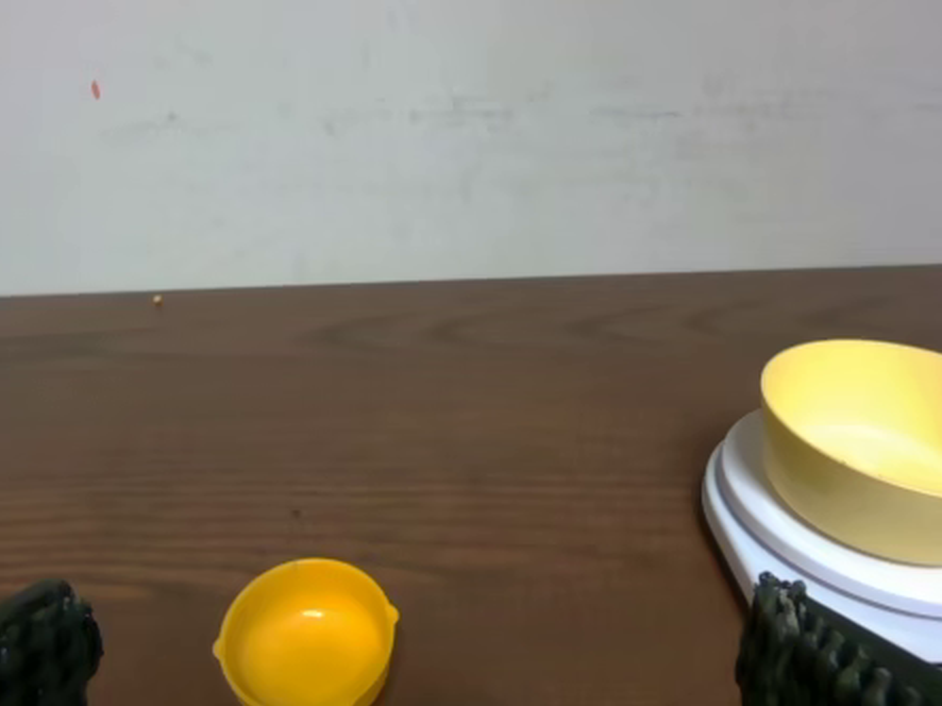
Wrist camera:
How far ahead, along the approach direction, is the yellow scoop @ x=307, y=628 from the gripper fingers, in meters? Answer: About 0.139 meters, forward only.
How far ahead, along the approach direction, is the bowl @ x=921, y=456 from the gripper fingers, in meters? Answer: About 0.205 meters, forward only.
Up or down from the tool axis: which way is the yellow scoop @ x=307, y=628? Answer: Shift down.
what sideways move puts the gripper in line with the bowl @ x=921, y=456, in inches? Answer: It comes to 9.3 inches to the right.
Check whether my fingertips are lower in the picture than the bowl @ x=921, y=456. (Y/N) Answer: Y.
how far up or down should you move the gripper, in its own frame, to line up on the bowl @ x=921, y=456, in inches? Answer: You'd move 4.0 inches down.
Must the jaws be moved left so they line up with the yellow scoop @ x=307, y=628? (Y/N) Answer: Y.
